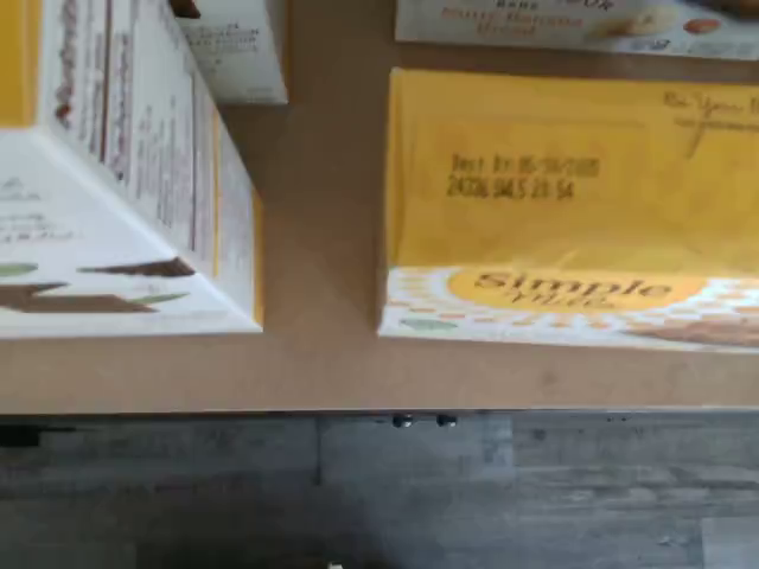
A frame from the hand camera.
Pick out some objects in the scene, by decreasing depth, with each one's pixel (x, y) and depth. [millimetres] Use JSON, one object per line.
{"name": "yellow and white box", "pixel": [240, 48], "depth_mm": 248}
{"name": "yellow and white box", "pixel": [590, 212], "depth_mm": 149}
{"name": "yellow and white box", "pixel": [128, 205], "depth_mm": 119}

